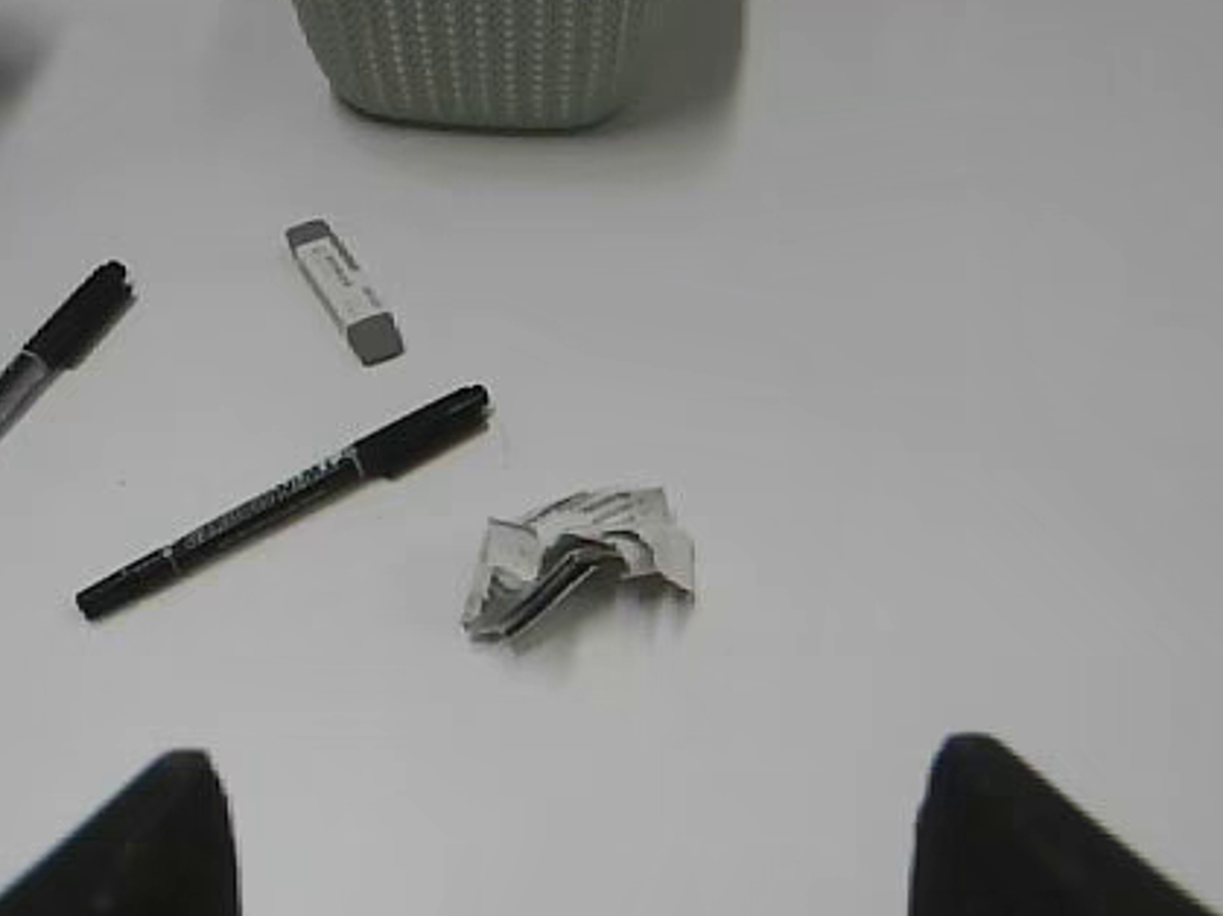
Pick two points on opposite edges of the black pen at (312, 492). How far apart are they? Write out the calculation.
Real size ~ 13.7 cm
Edges: (82, 613), (488, 400)
Apparent size = sqrt((488 - 82)**2 + (613 - 400)**2) = 458 px
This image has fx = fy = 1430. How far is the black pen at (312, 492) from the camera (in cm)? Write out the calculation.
Distance from the camera = focal length * real size / apparent size = 1430 * 13.7 / 458 = 42.8 cm
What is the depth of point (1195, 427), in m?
0.47
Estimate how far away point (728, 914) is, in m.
0.36
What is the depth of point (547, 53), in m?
0.51
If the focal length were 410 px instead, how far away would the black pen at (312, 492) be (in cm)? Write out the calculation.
Distance from the camera = focal length * real size / apparent size = 410 * 13.7 / 458 = 12.3 cm
